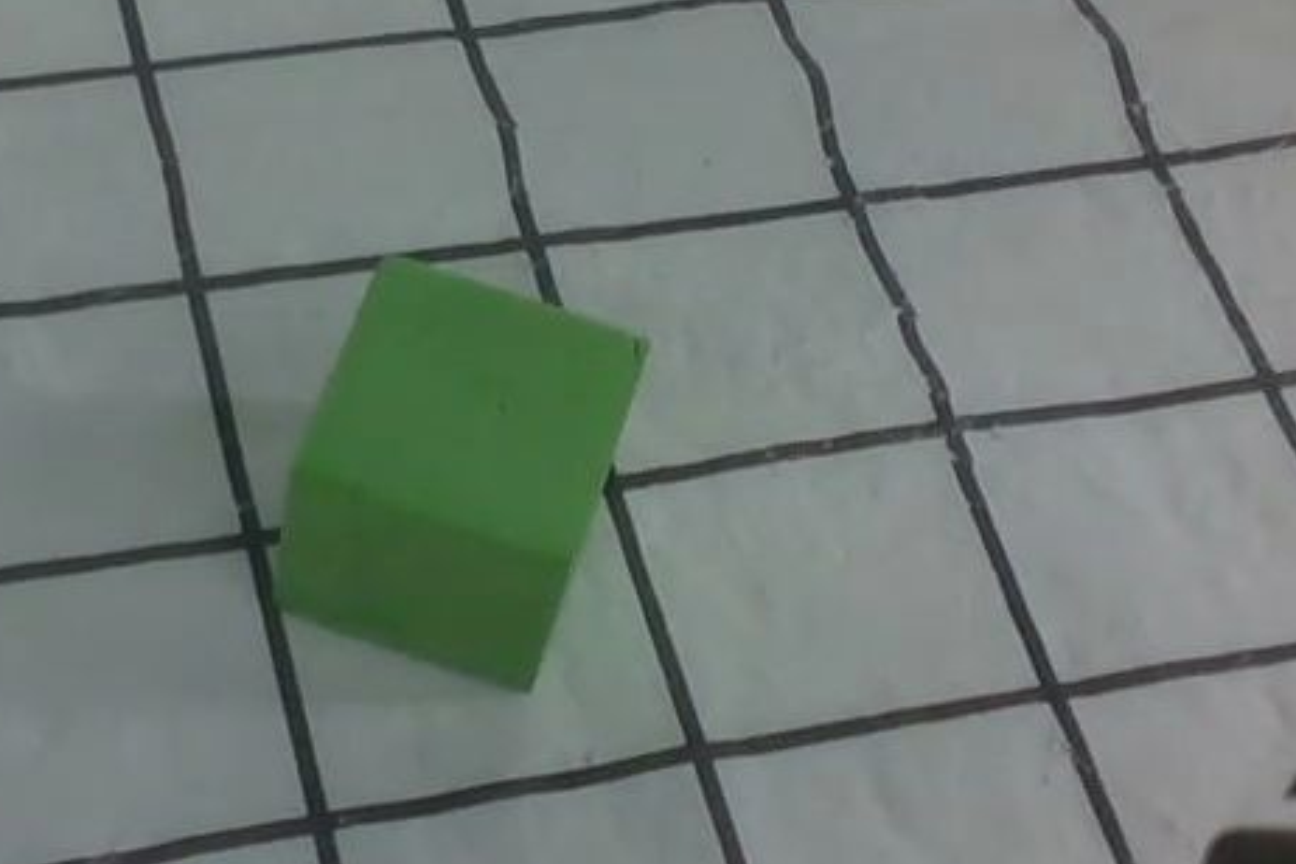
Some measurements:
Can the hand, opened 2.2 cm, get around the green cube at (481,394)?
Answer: no
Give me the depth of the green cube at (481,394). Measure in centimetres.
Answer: 29.4
